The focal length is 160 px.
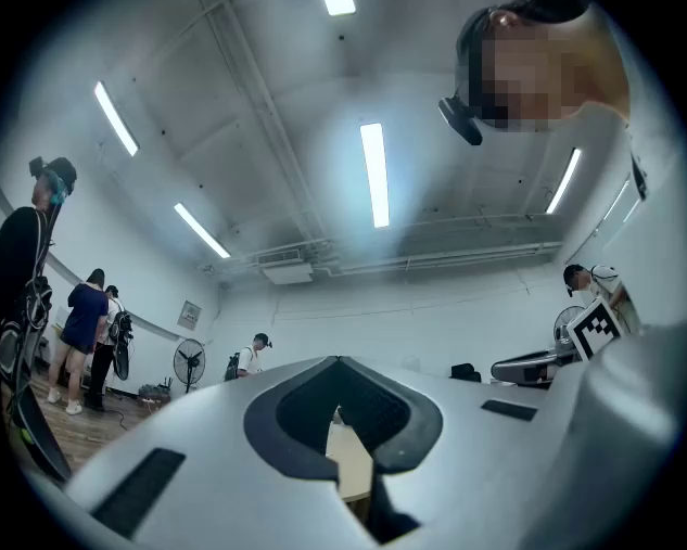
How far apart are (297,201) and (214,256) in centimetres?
248.3

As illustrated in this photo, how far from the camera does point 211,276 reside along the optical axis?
355.7 centimetres

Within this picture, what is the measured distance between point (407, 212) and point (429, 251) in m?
0.929

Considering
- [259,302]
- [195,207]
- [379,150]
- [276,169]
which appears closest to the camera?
[379,150]

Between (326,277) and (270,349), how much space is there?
6.129 feet

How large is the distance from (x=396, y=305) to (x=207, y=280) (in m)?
4.505

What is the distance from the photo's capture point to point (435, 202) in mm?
2766

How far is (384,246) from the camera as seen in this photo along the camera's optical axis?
3419 mm

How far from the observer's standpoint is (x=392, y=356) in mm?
2364

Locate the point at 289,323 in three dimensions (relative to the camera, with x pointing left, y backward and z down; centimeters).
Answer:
(107.8, -308.6, 97.3)

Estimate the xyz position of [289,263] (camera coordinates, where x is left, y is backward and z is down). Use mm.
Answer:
(1001, -2924, -221)

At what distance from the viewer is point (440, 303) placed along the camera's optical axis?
2.624 metres

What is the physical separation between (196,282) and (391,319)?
4.417 metres

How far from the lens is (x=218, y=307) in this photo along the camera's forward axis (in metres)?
3.740

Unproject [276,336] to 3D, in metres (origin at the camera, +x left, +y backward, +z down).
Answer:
(1.329, -2.985, 1.226)

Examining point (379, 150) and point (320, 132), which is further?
point (320, 132)

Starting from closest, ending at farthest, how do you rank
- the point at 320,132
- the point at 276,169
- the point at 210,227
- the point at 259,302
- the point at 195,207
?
the point at 320,132, the point at 276,169, the point at 195,207, the point at 210,227, the point at 259,302

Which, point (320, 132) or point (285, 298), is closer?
point (320, 132)

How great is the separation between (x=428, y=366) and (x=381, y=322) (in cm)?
102.5

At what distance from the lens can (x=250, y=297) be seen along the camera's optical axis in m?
3.697

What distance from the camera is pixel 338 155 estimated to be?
1.970 metres

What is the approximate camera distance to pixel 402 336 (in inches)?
98.16

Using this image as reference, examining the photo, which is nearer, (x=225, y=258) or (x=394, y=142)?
(x=394, y=142)
